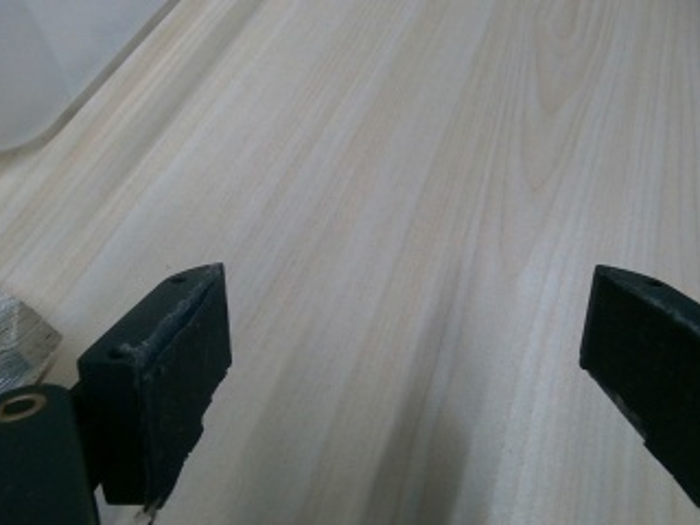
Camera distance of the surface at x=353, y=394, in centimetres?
13.3 cm
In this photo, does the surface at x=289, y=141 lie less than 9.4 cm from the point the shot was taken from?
No
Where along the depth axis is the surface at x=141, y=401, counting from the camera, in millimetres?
64 mm
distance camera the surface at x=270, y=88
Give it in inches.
7.2 in
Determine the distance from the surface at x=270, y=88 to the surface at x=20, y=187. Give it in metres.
0.090 m
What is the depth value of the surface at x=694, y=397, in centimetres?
6.6 cm
